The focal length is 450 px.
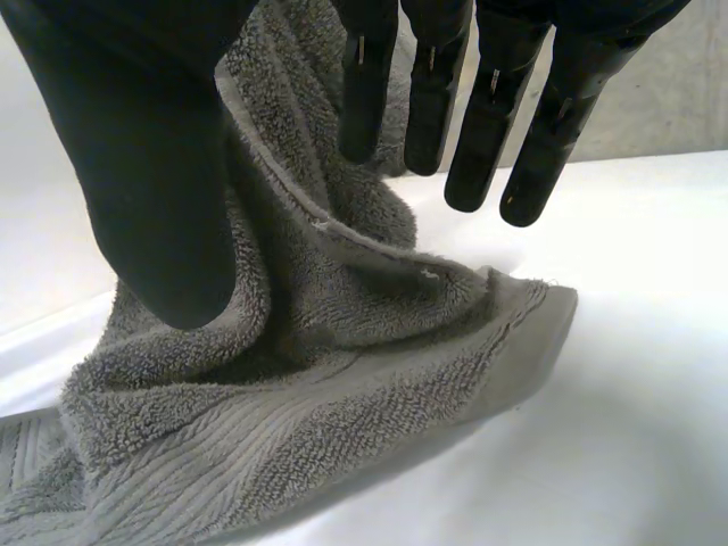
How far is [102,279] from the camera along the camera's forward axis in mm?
694

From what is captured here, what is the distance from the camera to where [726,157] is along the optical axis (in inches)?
18.99

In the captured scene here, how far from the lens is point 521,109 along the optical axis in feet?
2.127

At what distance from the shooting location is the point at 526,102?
64.1cm

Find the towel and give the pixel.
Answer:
(342, 388)

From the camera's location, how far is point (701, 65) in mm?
496

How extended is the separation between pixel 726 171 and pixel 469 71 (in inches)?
14.63

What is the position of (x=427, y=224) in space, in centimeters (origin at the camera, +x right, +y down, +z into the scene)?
(7.7, -5.1, 51.8)

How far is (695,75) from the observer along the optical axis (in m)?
0.502

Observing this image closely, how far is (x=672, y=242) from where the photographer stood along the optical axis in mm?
312

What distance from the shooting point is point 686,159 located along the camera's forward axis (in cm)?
50.9

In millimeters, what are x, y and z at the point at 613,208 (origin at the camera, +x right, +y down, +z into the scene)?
(234, -56, 411)
